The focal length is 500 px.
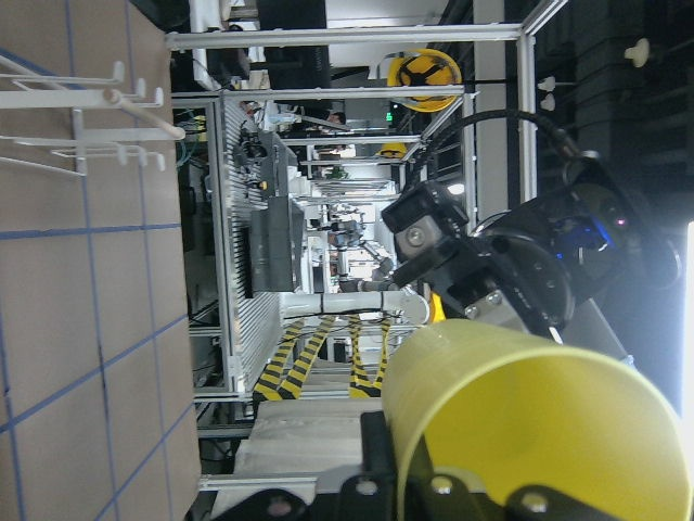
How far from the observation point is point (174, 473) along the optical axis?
0.995m

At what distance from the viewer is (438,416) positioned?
20.0 cm

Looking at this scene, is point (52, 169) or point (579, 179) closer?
point (579, 179)

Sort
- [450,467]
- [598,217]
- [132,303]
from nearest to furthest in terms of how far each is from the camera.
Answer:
[450,467], [598,217], [132,303]

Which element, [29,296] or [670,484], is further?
[29,296]

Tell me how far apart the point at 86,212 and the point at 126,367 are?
26.6 cm

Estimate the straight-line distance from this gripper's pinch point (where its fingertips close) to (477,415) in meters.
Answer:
0.056

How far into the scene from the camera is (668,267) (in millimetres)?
298

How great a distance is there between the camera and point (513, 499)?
0.349ft

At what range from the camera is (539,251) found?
258 millimetres

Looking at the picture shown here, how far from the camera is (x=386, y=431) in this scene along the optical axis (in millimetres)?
145

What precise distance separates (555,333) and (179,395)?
3.030 ft

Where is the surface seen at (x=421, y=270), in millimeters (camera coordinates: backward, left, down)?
(-264, -38, 4)

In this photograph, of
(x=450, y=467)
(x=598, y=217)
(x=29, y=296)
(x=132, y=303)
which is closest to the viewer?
(x=450, y=467)

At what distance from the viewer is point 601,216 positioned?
0.964ft

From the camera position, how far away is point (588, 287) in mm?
278

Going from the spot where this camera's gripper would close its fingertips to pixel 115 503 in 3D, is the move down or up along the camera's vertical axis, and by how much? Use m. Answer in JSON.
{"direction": "down", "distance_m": 0.323}

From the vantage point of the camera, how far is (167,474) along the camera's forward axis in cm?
97.0

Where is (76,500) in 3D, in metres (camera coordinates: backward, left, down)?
(-0.688, 0.376, 0.327)

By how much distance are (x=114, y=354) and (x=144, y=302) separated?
126mm

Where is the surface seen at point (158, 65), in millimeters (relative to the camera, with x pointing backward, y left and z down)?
(-950, 361, -372)

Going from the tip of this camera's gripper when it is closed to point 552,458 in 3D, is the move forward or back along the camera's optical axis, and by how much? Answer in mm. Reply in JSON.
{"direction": "forward", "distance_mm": 22}

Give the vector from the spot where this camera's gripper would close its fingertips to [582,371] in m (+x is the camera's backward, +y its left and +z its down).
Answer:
(-0.001, -0.062, -0.022)

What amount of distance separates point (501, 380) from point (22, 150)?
0.621 metres

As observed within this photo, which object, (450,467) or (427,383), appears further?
(450,467)

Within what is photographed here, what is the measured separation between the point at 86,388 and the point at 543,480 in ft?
2.295

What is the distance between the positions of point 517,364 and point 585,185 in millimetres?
163
